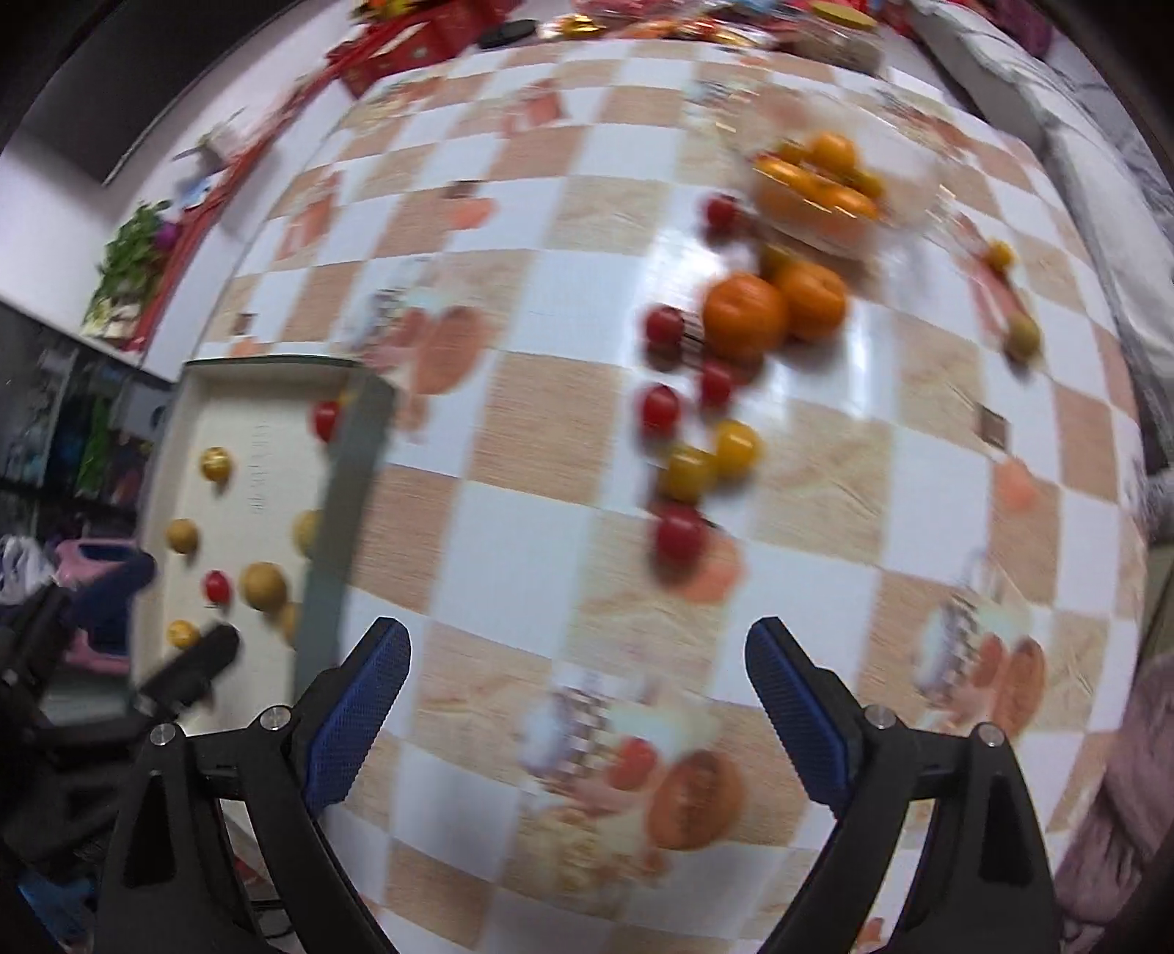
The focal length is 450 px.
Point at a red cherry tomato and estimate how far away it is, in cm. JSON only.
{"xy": [658, 405], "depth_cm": 17.4}
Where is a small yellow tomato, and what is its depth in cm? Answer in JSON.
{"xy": [735, 442], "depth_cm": 16.4}
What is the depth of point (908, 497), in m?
0.160
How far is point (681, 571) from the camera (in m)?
0.177
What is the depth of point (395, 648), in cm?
9.8
